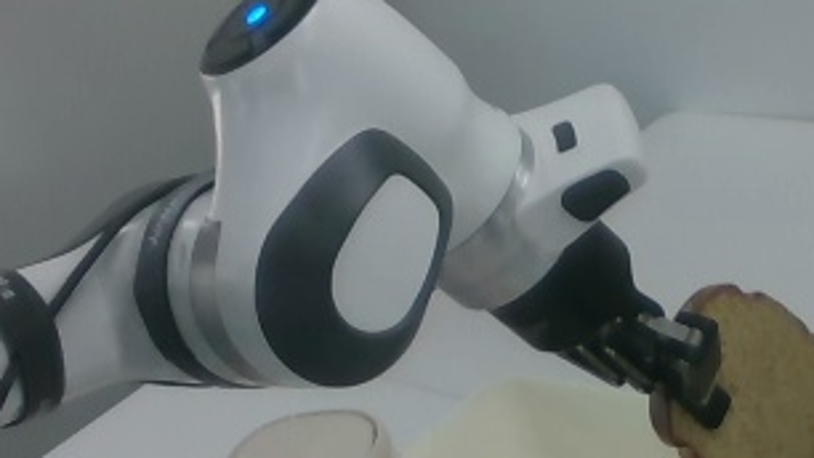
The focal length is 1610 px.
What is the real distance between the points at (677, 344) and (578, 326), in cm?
5.7
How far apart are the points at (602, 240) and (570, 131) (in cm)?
6.5
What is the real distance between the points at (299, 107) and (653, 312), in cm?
23.6
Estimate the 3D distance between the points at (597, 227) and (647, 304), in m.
0.050
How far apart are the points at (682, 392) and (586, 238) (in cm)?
12.6
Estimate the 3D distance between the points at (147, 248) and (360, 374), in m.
0.116
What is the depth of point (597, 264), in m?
0.816
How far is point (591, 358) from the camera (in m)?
0.890
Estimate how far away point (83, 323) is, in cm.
72.8
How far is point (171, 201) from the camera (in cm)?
74.4
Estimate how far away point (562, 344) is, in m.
0.834
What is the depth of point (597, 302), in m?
0.820
